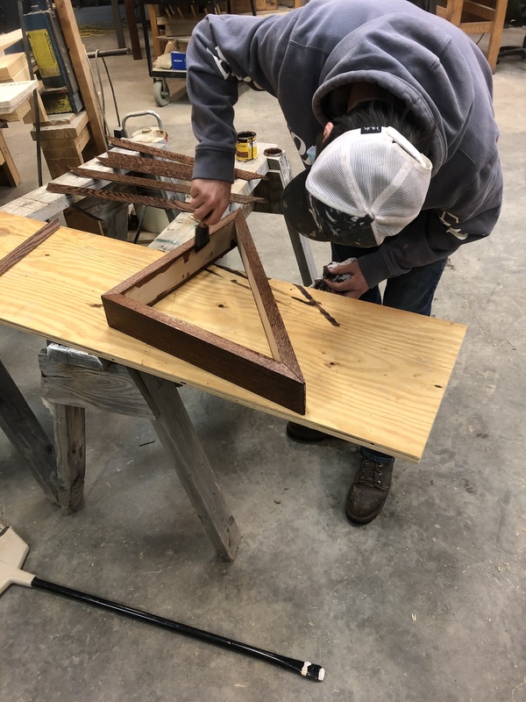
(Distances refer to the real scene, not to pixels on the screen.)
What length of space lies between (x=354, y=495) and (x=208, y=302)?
0.91m

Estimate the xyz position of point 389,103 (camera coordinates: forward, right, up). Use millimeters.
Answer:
(779, 202, 393)

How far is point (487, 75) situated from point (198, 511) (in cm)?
137

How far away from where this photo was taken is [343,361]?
1.07 m

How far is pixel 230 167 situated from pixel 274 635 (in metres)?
1.36

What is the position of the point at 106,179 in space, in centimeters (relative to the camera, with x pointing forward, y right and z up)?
(191, -61, 67)

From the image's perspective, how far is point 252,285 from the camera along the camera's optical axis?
4.09ft

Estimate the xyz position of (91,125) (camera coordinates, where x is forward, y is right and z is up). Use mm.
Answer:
(2809, -984, 1291)

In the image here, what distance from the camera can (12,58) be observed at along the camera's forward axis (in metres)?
2.15

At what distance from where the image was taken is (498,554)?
1609mm

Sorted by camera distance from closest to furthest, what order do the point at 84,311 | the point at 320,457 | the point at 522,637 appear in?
1. the point at 84,311
2. the point at 522,637
3. the point at 320,457

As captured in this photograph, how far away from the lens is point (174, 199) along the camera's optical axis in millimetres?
2055

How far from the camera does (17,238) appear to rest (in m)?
1.49

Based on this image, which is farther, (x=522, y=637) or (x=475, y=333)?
(x=475, y=333)

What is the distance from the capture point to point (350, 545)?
166 centimetres

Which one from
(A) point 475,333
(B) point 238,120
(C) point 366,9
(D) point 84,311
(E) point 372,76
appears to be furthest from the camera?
(B) point 238,120

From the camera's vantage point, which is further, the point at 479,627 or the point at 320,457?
the point at 320,457

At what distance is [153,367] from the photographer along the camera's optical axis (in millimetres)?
1064

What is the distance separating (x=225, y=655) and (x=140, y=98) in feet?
17.9

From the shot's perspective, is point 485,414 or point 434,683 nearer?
point 434,683

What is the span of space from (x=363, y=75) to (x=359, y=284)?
2.02 feet

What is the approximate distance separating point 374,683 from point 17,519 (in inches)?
51.4

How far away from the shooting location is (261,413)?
2.11 m
